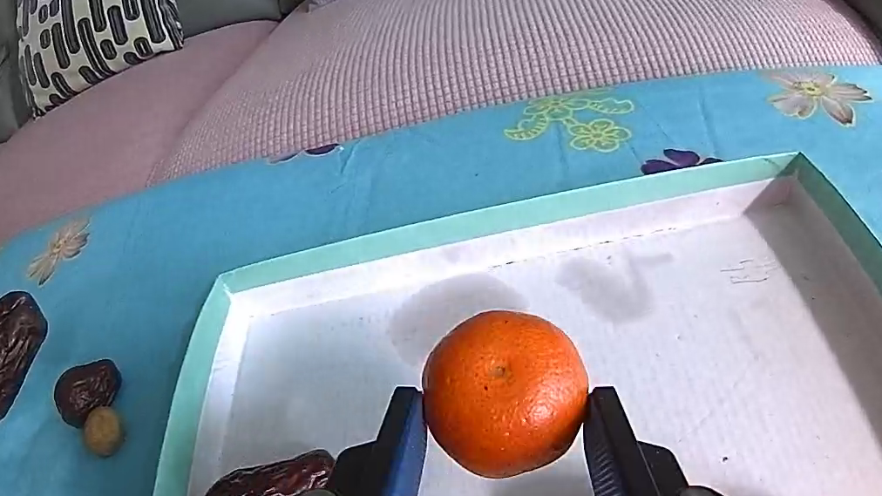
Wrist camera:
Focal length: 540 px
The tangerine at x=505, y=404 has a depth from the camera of 10.3 cm.
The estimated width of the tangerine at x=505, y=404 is 3.5 cm.
